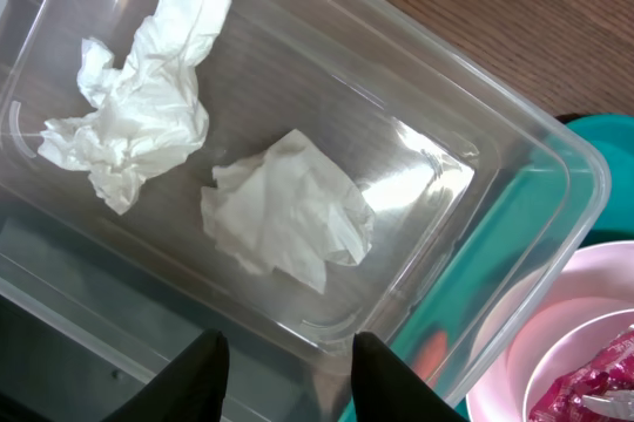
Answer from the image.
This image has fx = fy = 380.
> How far should the end effector advance along its axis to be level with the red wrapper at column 627, row 365 in cm?
9.0
> For the fingers to point straight at the red wrapper at column 627, row 365, how much horizontal and vertical travel is needed in cm?
right: 19.8 / down: 10.6
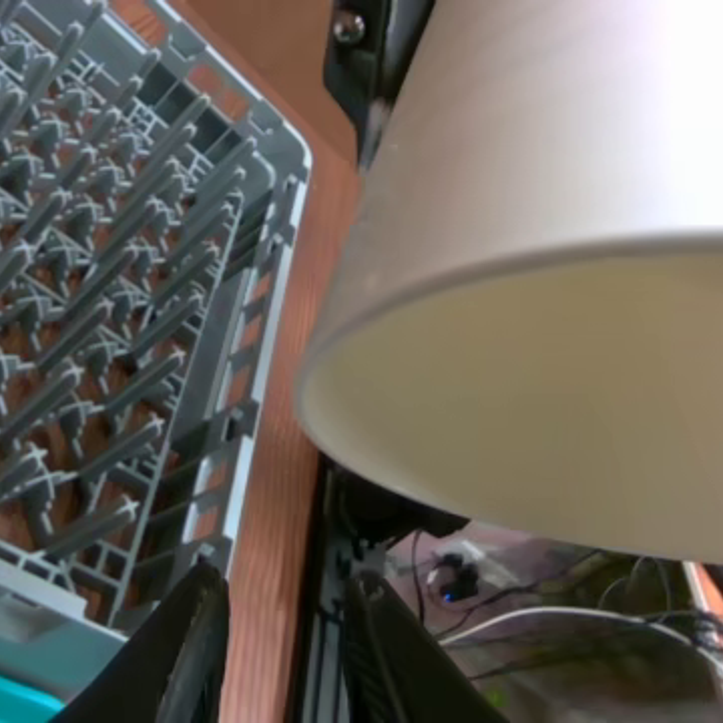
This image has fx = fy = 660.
> How far should the end effector advance along its axis to be level with the grey dish rack at column 47, row 237 in cm?
37.6
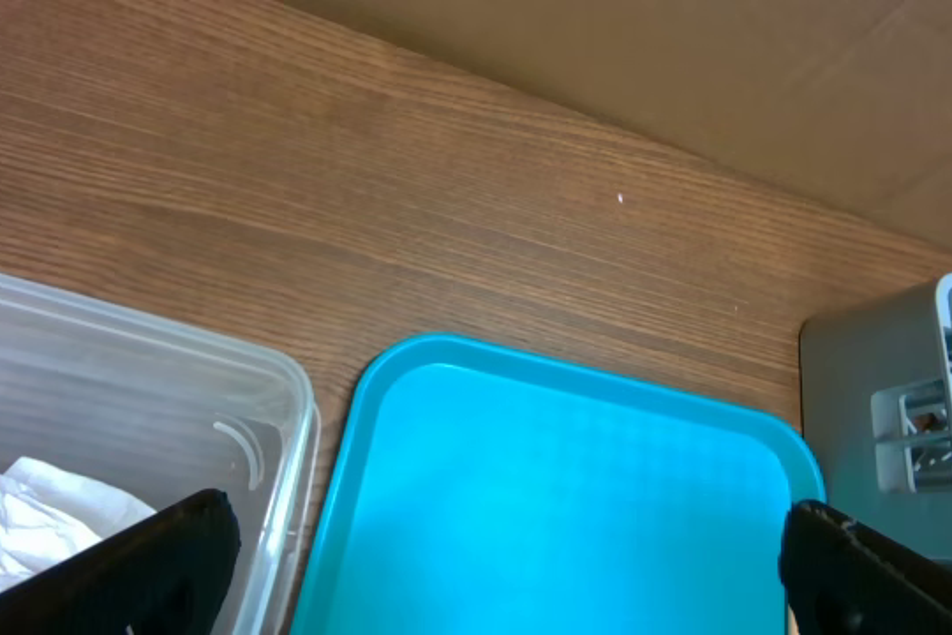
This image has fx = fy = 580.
> How far should the end effector advance along its axis to be level with the teal tray at column 557, row 501 in cm?
18.0
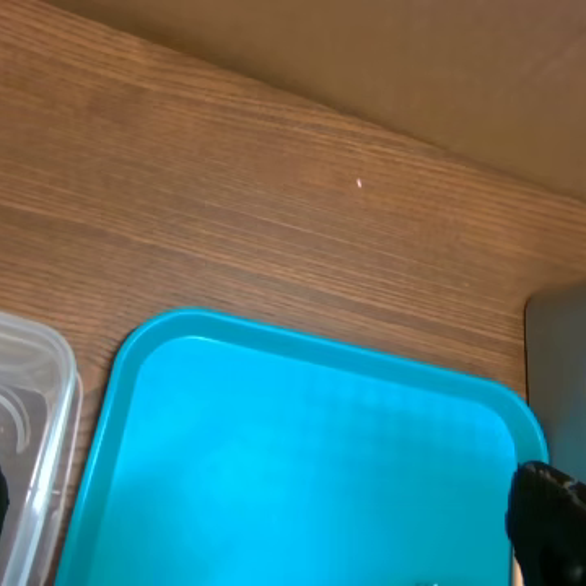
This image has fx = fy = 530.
> How far should the end effector advance along its axis to be level with the teal tray at column 301, row 461 in cm?
18.1
